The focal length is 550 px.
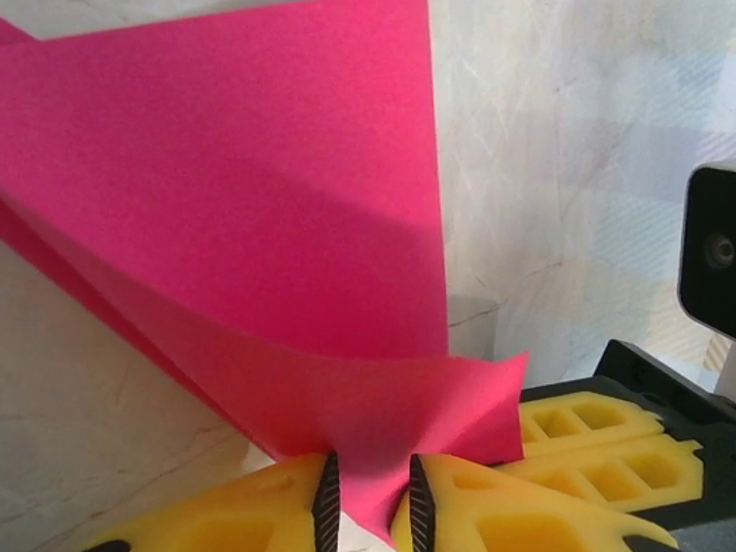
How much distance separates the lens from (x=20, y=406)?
0.206 feet

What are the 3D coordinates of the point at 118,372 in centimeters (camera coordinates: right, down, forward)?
(-3.2, 1.2, 7.1)

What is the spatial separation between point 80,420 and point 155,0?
0.05 metres

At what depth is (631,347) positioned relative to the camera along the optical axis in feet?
0.56

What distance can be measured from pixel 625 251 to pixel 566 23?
126 mm

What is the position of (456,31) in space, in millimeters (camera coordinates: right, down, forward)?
(17, -48, 107)

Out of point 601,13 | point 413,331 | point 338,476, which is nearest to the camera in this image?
point 338,476

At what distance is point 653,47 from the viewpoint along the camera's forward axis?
0.648ft

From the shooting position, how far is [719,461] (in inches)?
4.55

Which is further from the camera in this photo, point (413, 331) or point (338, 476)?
point (413, 331)

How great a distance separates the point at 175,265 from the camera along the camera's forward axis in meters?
0.07

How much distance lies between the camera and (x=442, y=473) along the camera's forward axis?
0.08 metres

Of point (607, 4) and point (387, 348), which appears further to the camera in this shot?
point (607, 4)

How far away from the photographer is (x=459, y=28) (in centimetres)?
10.7

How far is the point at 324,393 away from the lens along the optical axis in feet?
0.31

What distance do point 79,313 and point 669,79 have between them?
238 millimetres

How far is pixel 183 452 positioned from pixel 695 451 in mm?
106

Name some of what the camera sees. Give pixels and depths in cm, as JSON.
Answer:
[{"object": "sheet", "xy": [237, 173], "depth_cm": 7.5}]
